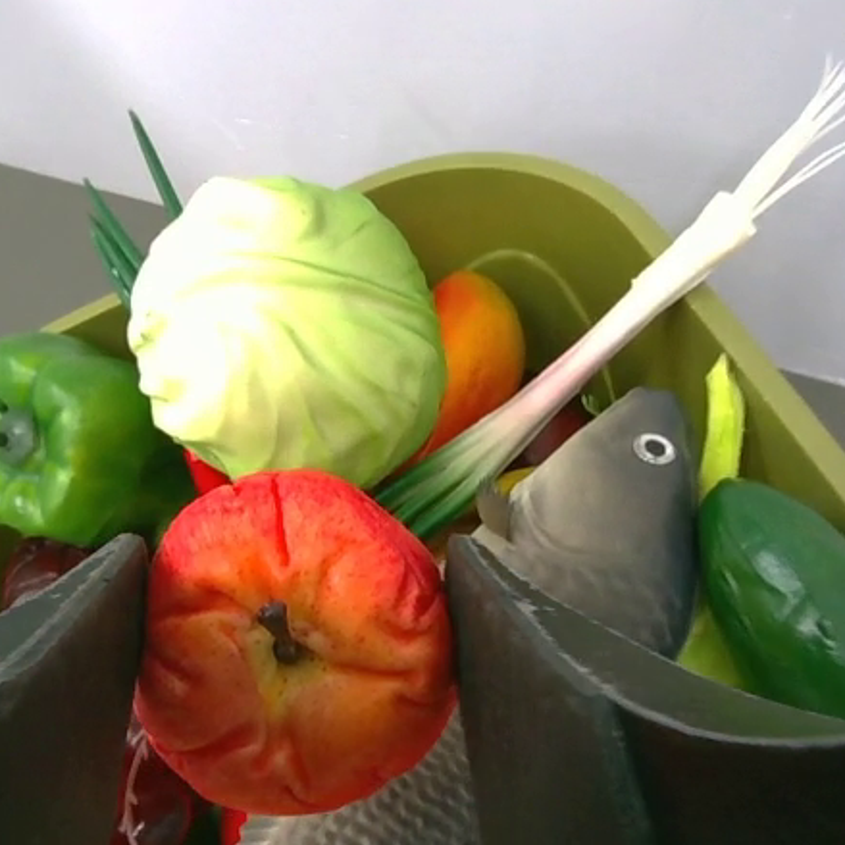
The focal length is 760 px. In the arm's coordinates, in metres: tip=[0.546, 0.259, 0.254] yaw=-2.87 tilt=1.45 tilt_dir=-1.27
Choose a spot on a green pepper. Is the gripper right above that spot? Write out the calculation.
Green pepper: at (58, 453)
Where the gripper would land: (298, 553)
Offset right in the image ≈ -0.096 m
Offset up in the image ≈ 0.068 m
Image right, in the arm's axes = (cos(yaw), sin(yaw)) = (cos(-2.87), sin(-2.87)) = (-0.963, -0.268)
Image up, in the arm's axes = (-sin(yaw), cos(yaw)) = (0.268, -0.963)
Move = offset right × image right + offset up × image up = -0.096 × (-0.963, -0.268) + 0.068 × (0.268, -0.963) = (0.111, -0.040) m
New position = tip + move = (0.546, 0.259) + (0.111, -0.040) = (0.657, 0.219) m
Distance to move = √(0.111² + (-0.040)²) = 0.118 m
Lined up (within 0.02 m)? 0.118 ≥ 0.02, so no
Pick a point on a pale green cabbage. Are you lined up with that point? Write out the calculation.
Pale green cabbage: at (285, 339)
Where the gripper would land: (298, 553)
Offset right in the image ≈ -0.006 m
Offset up in the image ≈ 0.063 m
Image right, in the arm's axes = (cos(yaw), sin(yaw)) = (cos(-2.87), sin(-2.87)) = (-0.963, -0.268)
Image up, in the arm's axes = (-sin(yaw), cos(yaw)) = (0.268, -0.963)
Move = offset right × image right + offset up × image up = -0.006 × (-0.963, -0.268) + 0.063 × (0.268, -0.963) = (0.023, -0.059) m
New position = tip + move = (0.546, 0.259) + (0.023, -0.059) = (0.569, 0.200) m
Distance to move = √(0.023² + (-0.059)²) = 0.063 m
Lined up (within 0.02 m)? 0.063 ≥ 0.02, so no
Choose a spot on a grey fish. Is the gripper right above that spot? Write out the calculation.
Grey fish: at (597, 526)
Where the gripper would land: (298, 553)
Offset right in the image ≈ 0.061 m
Offset up in the image ≈ 0.018 m
Image right, in the arm's axes = (cos(yaw), sin(yaw)) = (cos(-2.87), sin(-2.87)) = (-0.963, -0.268)
Image up, in the arm's axes = (-sin(yaw), cos(yaw)) = (0.268, -0.963)
Move = offset right × image right + offset up × image up = 0.061 × (-0.963, -0.268) + 0.018 × (0.268, -0.963) = (-0.054, -0.034) m
New position = tip + move = (0.546, 0.259) + (-0.054, -0.034) = (0.492, 0.225) m
Distance to move = √((-0.054)² + (-0.034)²) = 0.064 m
Lined up (within 0.02 m)? 0.064 ≥ 0.02, so no
